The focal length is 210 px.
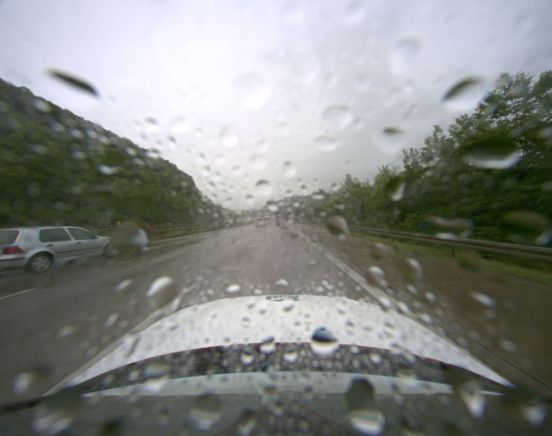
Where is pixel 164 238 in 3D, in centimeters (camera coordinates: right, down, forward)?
(-1038, 190, 1865)

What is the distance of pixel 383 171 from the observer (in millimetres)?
26055

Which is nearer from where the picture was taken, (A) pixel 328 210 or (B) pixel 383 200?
(B) pixel 383 200

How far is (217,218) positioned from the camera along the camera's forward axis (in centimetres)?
3959

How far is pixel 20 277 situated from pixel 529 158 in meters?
20.2

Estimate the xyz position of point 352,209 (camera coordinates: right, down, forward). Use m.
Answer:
(10.72, -1.11, 30.46)

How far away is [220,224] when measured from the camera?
38.6 m

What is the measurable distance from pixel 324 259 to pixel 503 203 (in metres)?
8.60

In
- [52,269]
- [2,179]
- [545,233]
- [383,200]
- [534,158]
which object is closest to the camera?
[52,269]

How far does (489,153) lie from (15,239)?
18.8 metres

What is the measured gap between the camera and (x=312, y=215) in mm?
65721

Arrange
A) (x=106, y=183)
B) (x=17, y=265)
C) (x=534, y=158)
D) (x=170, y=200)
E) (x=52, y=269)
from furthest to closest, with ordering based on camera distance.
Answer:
(x=170, y=200), (x=106, y=183), (x=534, y=158), (x=52, y=269), (x=17, y=265)

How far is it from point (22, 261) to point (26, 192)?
129ft

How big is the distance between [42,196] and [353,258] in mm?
47315

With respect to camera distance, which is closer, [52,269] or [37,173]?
[52,269]

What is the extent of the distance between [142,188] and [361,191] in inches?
2454

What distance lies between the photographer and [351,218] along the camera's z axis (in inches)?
1160

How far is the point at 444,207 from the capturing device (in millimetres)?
13760

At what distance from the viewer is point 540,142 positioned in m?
8.78

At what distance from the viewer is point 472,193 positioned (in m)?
11.7

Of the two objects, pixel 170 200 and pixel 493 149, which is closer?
pixel 493 149

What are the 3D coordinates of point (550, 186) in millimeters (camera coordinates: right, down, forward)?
(10764, -1171, 8203)

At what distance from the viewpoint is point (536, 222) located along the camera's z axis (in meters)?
8.73
